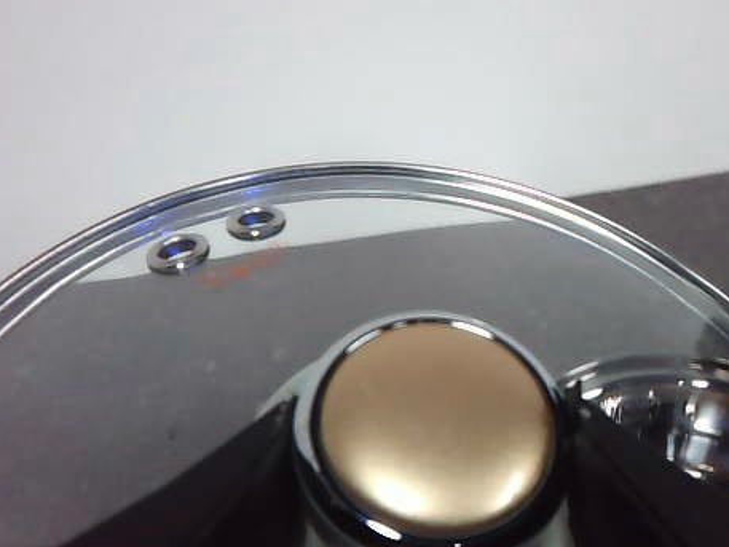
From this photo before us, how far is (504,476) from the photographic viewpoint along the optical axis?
0.332 feet

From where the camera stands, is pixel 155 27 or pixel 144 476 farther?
pixel 155 27

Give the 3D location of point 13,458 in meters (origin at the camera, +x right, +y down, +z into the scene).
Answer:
(-0.286, 0.152, 0.627)

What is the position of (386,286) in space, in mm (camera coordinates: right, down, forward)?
(24, 14, 777)

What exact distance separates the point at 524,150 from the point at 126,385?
1.664 feet

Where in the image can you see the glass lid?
(386, 228)

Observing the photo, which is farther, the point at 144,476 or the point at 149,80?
the point at 149,80

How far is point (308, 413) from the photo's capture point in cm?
11.1

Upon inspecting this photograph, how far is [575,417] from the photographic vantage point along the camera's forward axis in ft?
0.38

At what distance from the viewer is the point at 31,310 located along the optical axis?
0.633 ft

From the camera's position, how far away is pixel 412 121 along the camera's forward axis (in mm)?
818

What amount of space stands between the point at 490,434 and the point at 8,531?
56.3 centimetres

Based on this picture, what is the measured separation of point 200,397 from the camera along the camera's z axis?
662 mm

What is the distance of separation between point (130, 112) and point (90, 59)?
0.201ft

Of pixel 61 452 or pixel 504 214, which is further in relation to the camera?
pixel 61 452

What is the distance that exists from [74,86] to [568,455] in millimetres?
749

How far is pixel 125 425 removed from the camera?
64.5 centimetres

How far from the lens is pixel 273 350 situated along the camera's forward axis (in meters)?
0.71
